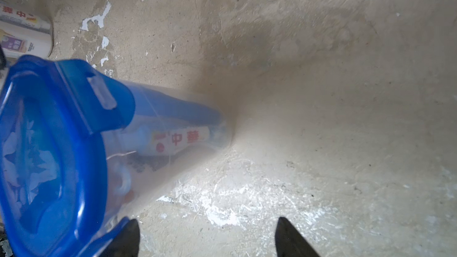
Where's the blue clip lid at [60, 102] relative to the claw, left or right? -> Easy: left.
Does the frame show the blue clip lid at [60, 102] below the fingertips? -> No.
